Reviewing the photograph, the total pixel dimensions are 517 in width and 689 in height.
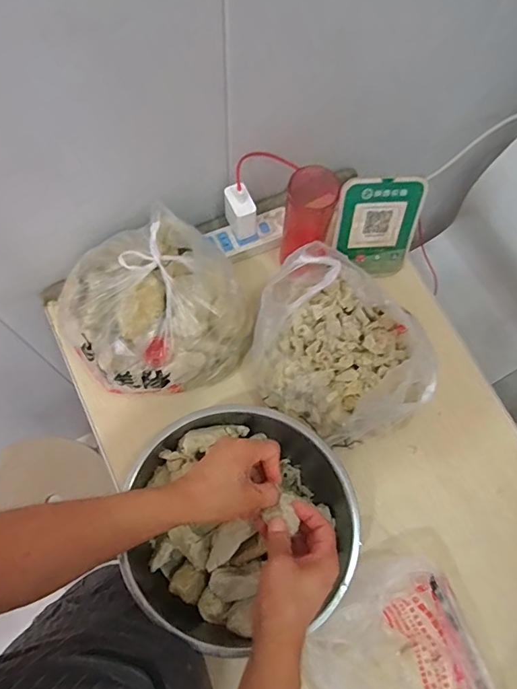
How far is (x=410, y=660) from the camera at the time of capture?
567 mm

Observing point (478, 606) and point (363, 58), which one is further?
point (363, 58)

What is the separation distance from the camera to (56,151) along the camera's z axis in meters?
0.588

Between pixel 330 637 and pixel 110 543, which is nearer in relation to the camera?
pixel 110 543

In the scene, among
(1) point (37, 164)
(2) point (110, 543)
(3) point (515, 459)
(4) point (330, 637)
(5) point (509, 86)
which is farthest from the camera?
(5) point (509, 86)

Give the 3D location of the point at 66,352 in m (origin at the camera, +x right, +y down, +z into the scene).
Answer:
(-0.284, 0.015, 0.702)

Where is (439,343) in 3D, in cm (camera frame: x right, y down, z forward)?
(26.8, 0.3, 72.6)

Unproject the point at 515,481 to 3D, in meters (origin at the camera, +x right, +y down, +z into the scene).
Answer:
(0.357, 0.194, 0.657)

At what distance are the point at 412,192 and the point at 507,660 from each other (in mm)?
620

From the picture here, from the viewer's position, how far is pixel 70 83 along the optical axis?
1.728 feet

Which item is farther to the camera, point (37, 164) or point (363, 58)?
point (363, 58)

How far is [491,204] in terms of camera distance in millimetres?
1013

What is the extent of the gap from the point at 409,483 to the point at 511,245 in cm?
59.9

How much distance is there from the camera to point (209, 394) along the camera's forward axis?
2.281 feet

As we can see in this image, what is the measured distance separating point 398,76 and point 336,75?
0.377 ft

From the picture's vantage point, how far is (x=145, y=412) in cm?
68.6

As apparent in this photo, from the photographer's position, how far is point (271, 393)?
65.7 cm

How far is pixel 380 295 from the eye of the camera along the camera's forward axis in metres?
0.580

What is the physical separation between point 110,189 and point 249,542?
50.0cm

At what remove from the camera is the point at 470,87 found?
843 mm

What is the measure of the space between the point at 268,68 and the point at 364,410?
438 mm

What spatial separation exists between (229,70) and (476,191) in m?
0.633

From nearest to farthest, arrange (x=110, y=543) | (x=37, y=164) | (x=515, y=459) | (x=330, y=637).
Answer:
(x=110, y=543)
(x=330, y=637)
(x=37, y=164)
(x=515, y=459)
